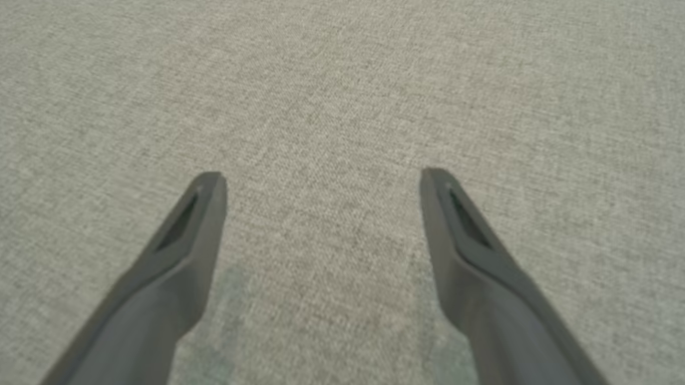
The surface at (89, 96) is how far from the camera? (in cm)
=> 16.2 cm.
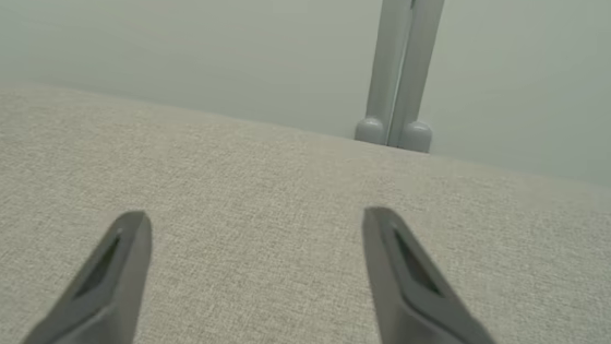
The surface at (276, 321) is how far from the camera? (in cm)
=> 24.1 cm.
